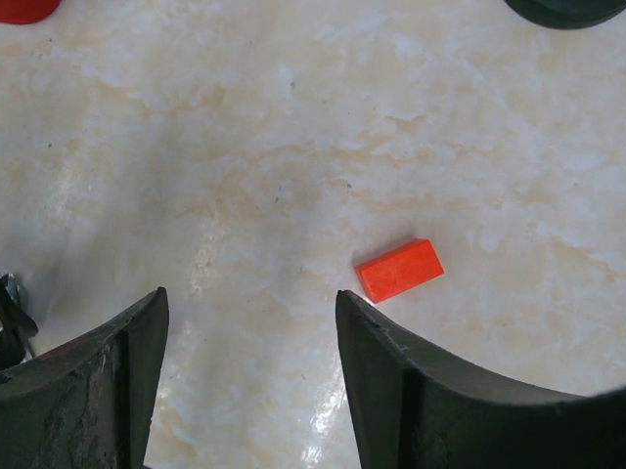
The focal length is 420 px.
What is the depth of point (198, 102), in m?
0.31
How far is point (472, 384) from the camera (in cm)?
6.8
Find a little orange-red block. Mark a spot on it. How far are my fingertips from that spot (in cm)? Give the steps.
Where the fingertips would meet: pixel (251, 295), depth ≈ 14.9 cm
Little orange-red block: pixel (407, 266), depth ≈ 27.8 cm
Forward = object depth − fingertip depth = 27.8 − 14.9 = 12.9 cm
Right of the fingertips ≈ 9.9 cm
Down from the fingertips ≈ -0.1 cm
Total distance = √(forward² + right² + down²) = √(12.9² + 9.9² + (-0.1)²) = 16.3 cm
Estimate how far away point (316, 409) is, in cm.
30.7
